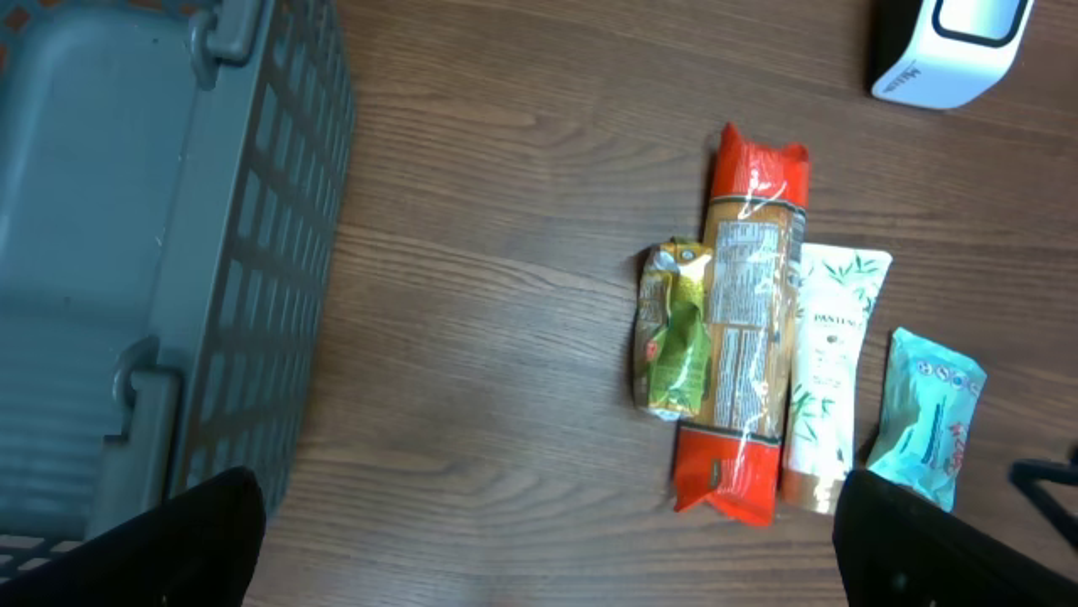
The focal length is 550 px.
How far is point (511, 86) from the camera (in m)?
0.455
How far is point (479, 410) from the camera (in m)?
0.425
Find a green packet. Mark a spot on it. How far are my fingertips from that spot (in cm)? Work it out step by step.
Where the fingertips would meet: pixel (535, 499), depth: about 9.5 cm
Green packet: pixel (671, 353), depth: about 38.9 cm
Ahead = object depth - fingertip depth = 38.9 - 9.5 = 29.4 cm
Right of the fingertips: about 9.3 cm
Down from the fingertips: about 0.0 cm
Straight-line distance = sqrt(ahead^2 + right^2 + down^2) = sqrt(29.4^2 + 9.3^2 + 0.0^2) = 30.8 cm
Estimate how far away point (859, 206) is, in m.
0.476
